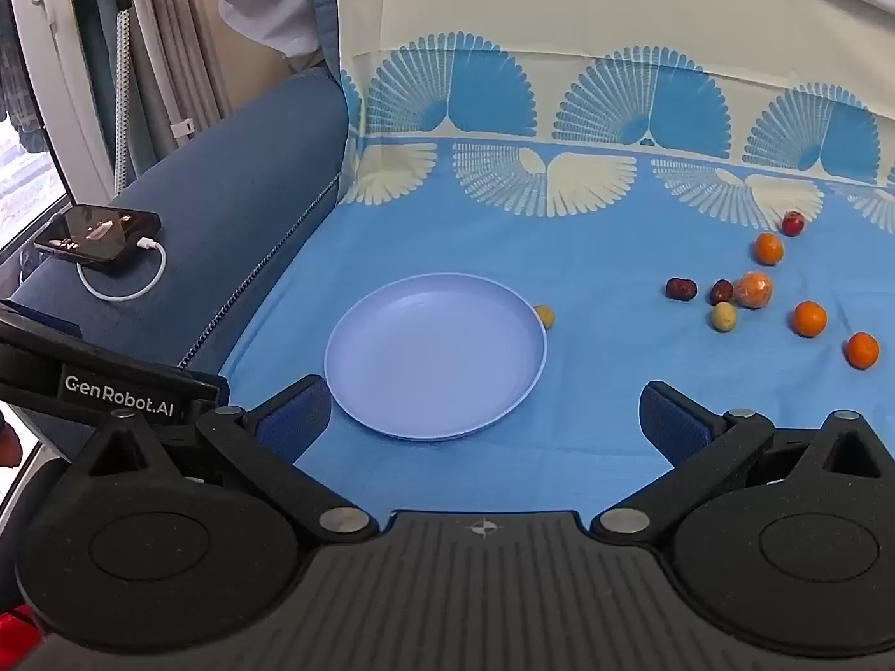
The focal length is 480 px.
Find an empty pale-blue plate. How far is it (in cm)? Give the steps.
Position in the image: (436, 363)
Edge pixels: (324, 357), (545, 357)
Apparent size = 545 - 324 = 221 px
Real size ≈ 19.8 cm
Depth = focal length · real size / apparent size = 480 · 19.8 / 221 = 43.0 cm
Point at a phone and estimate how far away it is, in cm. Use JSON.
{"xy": [98, 233], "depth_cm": 33.6}
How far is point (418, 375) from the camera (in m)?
0.413
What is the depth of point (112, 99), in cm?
70.3
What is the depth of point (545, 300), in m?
0.491
